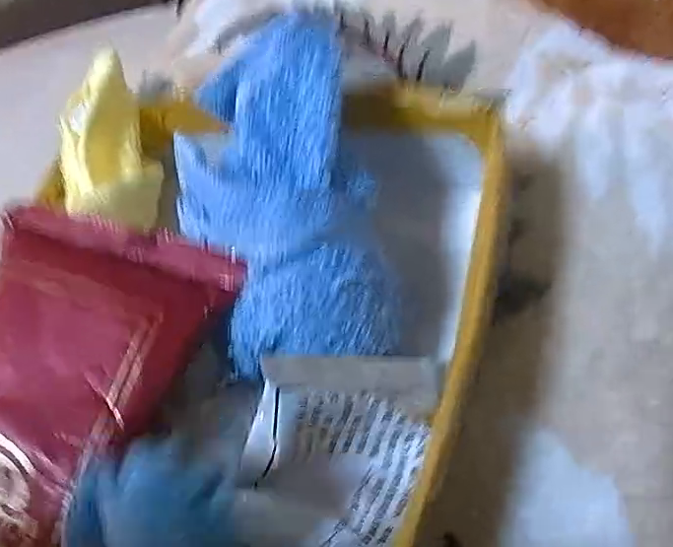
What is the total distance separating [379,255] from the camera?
162mm

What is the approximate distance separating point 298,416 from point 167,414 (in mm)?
37

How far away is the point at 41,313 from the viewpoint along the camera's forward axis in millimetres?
154

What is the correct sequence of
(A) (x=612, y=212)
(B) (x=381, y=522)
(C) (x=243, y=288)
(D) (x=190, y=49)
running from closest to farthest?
1. (B) (x=381, y=522)
2. (C) (x=243, y=288)
3. (A) (x=612, y=212)
4. (D) (x=190, y=49)

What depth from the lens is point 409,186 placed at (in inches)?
8.04

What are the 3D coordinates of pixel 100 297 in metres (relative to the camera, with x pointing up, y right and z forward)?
(-0.005, -0.062, 0.155)

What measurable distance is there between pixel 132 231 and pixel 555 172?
0.458ft

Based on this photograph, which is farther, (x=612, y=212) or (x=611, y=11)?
(x=611, y=11)

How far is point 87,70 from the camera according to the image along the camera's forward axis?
122.7cm

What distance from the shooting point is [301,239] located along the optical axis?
0.505 ft

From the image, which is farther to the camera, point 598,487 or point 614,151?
point 614,151

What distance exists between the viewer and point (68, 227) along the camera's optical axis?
0.547 feet

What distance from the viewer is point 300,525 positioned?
13.5cm

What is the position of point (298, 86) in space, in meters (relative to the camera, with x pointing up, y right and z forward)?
(0.052, -0.008, 0.162)

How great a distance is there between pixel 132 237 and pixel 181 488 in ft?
0.247

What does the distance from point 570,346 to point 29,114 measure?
1364mm

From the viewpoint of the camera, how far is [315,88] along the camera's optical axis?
161mm

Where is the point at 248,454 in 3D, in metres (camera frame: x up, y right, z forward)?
(-0.044, -0.021, 0.144)

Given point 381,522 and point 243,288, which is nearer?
point 381,522

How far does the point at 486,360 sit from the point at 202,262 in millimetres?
87

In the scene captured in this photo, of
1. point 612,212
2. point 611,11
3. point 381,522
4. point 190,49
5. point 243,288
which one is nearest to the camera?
point 381,522

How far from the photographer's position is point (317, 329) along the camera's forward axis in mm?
154

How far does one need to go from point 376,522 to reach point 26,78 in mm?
1541
